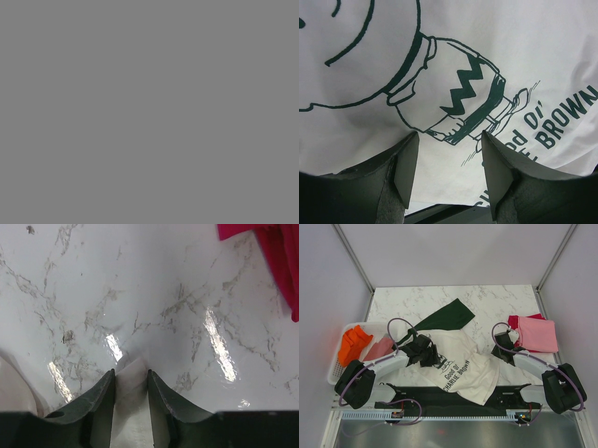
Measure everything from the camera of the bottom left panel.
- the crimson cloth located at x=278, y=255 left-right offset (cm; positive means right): 8
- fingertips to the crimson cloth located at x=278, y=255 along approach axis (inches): 1
